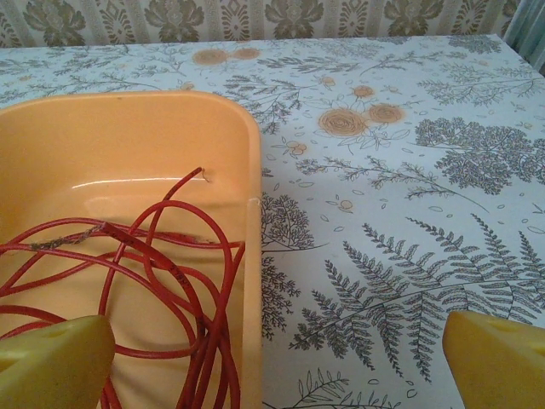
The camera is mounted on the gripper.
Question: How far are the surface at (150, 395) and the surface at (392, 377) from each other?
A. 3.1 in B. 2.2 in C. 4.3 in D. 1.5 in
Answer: C

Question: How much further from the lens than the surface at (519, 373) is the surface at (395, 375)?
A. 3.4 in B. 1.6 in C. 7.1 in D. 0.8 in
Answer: A

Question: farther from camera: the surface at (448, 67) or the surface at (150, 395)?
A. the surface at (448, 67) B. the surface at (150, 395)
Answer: A

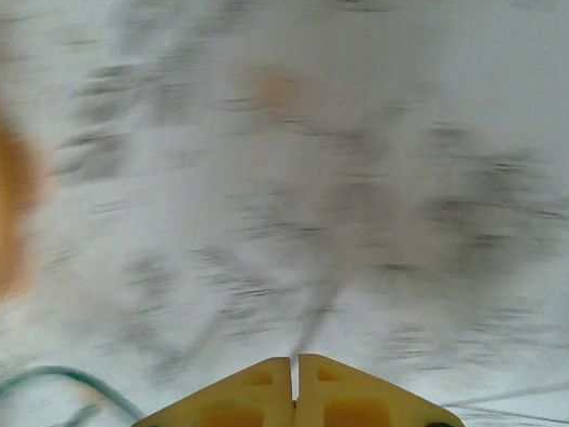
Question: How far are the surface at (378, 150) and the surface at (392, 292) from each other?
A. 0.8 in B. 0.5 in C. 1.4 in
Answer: C

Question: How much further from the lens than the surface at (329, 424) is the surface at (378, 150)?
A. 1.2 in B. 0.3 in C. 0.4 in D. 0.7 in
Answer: A

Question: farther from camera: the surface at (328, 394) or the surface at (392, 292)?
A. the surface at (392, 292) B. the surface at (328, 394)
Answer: A

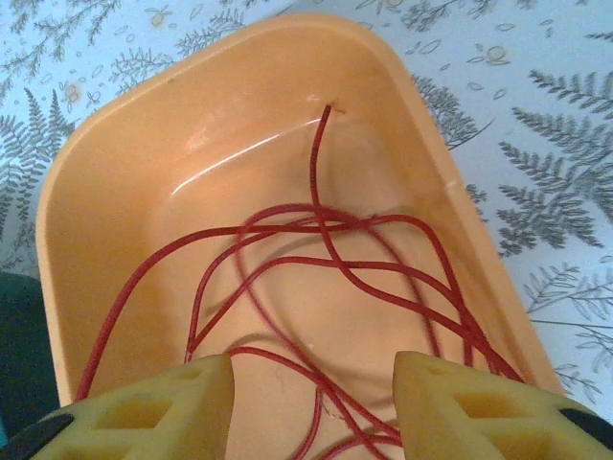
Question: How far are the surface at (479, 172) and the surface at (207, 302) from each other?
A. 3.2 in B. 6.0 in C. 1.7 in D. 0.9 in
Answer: B

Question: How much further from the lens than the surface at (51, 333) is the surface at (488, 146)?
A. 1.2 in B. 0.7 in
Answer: A

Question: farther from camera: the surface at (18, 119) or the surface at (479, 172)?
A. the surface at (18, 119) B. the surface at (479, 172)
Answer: A

